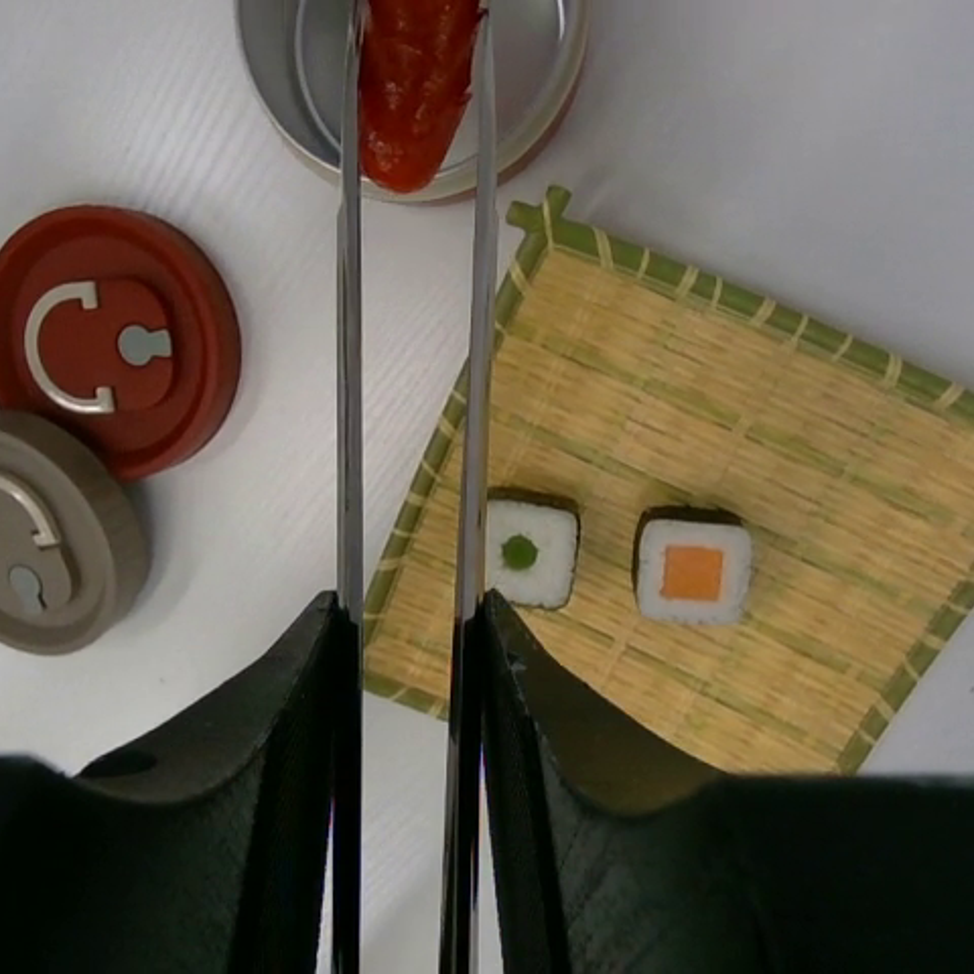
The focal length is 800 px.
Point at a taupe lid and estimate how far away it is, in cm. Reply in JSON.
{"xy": [27, 536], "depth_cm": 35.0}
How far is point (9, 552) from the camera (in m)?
0.358
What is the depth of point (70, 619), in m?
0.370
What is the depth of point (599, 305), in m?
0.295
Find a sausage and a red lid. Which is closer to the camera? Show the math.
Sausage: pixel (419, 41), depth: about 18.7 cm
Red lid: pixel (108, 315), depth: about 33.1 cm
Compare the depths: 18.7 < 33.1
Closer: sausage
